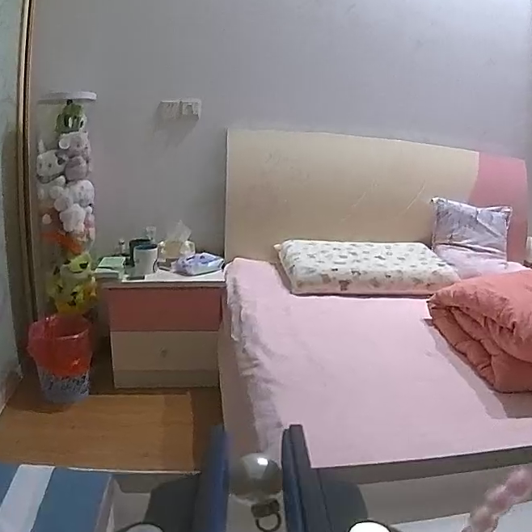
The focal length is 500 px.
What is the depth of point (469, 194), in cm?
213.4
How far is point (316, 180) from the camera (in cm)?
206.3
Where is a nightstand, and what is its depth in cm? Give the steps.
Location: (165, 320)
Endpoints: (162, 270), (165, 386)
Size in the image = √((165 − 162)² + (386 − 270)²) = 116 px
Physical size ≈ 46.8 cm
Depth = focal length × physical size ÷ size in the image = 500 × 46.8 ÷ 116 = 201.7 cm
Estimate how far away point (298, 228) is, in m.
2.11
